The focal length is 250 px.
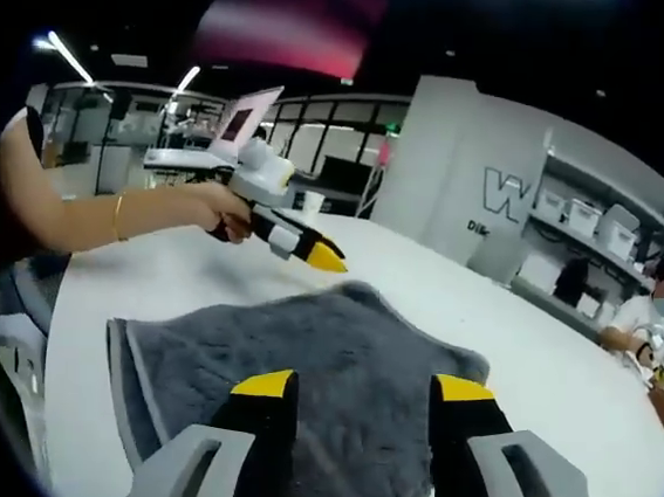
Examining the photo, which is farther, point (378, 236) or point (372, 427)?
point (378, 236)

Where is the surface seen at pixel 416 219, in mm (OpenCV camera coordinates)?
(912, -327, 2582)

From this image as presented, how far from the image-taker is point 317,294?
0.325 m

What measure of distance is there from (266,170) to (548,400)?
0.529m

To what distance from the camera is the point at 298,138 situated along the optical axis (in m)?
4.932

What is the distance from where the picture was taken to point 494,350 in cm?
33.2

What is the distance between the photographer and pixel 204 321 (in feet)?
0.649

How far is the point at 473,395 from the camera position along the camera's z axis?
0.228 feet

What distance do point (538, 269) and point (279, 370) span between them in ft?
7.407

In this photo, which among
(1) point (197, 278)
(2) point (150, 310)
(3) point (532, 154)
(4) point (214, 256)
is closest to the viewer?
(2) point (150, 310)

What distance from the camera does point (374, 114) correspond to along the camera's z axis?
3681 mm

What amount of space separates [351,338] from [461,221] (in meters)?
2.594

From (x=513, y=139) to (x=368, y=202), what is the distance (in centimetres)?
187.8

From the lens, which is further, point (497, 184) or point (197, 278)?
point (497, 184)

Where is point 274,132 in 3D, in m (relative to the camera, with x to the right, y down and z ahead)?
(-1.452, -2.851, 5.521)

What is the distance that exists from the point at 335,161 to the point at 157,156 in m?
3.602

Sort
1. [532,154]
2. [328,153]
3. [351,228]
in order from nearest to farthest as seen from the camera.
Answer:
[351,228] → [532,154] → [328,153]

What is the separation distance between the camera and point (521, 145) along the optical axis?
1908 mm

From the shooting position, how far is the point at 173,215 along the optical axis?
250mm

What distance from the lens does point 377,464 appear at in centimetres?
11.4

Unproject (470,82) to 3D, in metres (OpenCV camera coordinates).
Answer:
(1.516, -1.974, 2.053)

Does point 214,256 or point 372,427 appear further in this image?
point 214,256

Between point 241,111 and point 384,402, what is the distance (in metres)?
0.837
